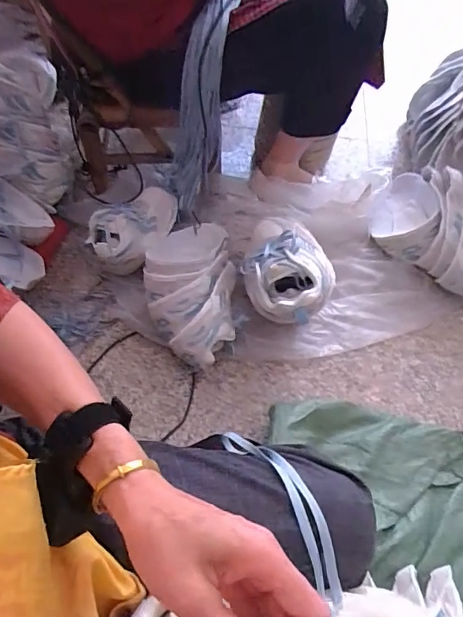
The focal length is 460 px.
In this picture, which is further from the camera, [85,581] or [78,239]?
[78,239]

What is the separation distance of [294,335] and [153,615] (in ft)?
2.274

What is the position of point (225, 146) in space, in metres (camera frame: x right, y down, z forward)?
(-0.019, -0.459, 1.326)

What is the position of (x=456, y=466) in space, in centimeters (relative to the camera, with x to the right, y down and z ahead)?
(41.6, 29.4, 88.5)

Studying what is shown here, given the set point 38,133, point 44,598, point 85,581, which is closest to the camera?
point 44,598

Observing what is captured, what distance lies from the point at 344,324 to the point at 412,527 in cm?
41.1

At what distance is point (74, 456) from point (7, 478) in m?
0.045

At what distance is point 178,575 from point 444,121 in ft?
3.994

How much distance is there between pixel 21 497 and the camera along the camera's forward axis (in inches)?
10.82

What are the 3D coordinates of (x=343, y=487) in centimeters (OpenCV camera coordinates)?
(10.2, 16.6, 42.9)

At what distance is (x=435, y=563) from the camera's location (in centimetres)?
79.8

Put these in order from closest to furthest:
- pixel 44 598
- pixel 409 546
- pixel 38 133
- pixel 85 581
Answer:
pixel 44 598 → pixel 85 581 → pixel 409 546 → pixel 38 133

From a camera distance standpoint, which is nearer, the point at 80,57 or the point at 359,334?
the point at 80,57

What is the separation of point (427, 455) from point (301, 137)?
2.371 feet

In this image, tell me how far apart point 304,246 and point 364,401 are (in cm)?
34.0

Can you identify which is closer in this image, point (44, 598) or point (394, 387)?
point (44, 598)

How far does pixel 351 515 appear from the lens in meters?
0.413

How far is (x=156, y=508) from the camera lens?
26.6 centimetres

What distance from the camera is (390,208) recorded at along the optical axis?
118.5 cm

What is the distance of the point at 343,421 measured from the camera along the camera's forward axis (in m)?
0.899

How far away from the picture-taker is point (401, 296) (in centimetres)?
107.6

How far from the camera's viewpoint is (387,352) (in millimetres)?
1018

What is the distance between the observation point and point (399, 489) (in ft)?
2.819
